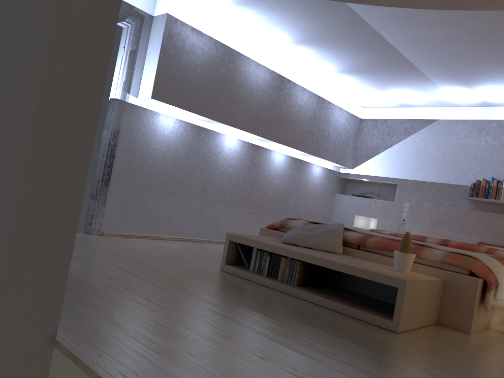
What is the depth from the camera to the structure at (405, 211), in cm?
630.2
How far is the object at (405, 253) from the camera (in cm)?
294.7
